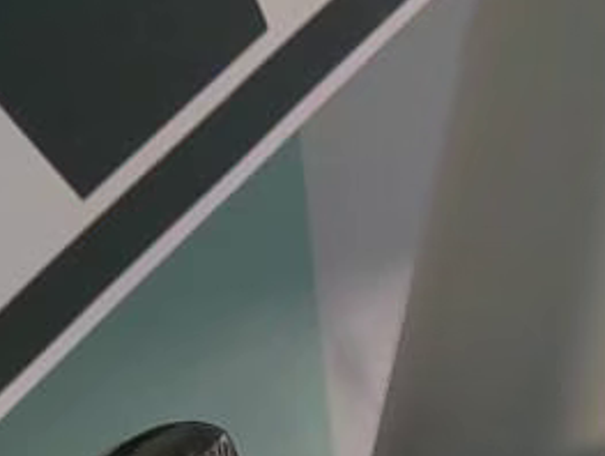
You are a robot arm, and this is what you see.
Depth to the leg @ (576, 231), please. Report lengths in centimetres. about 10.4 cm
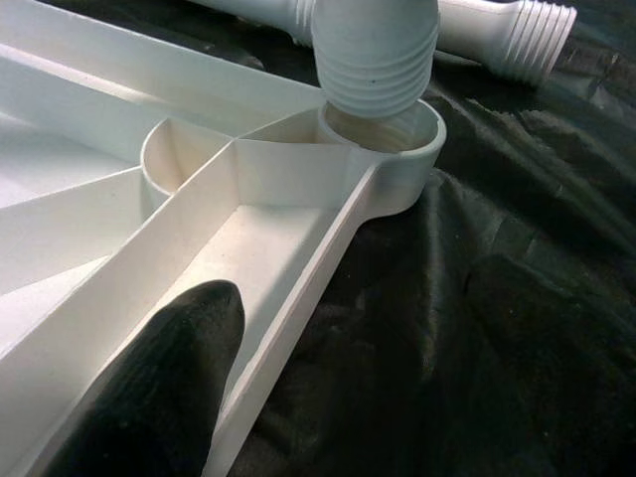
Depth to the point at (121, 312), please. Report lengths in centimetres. about 11.7 cm
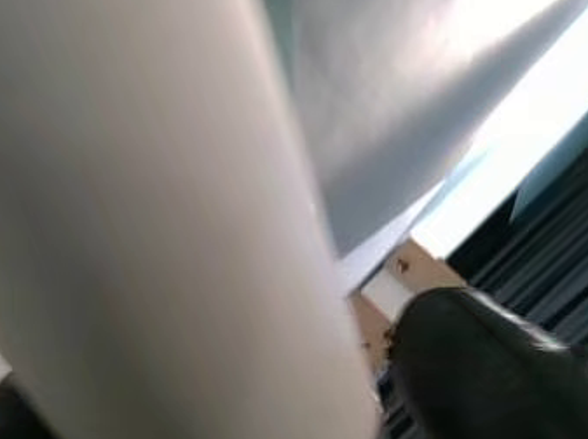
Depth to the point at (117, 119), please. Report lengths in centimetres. about 5.1 cm
